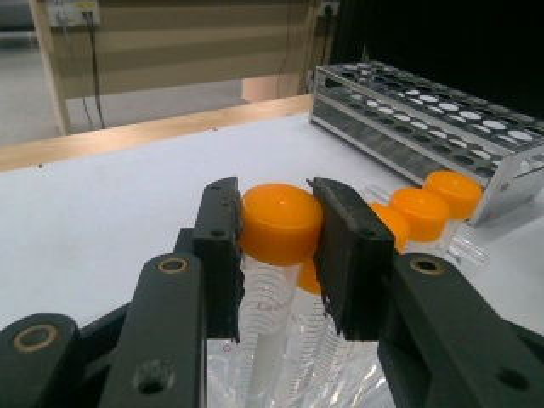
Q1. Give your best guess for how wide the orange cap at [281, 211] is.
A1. About 2.0 cm

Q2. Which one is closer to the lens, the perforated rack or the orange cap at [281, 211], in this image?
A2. The orange cap

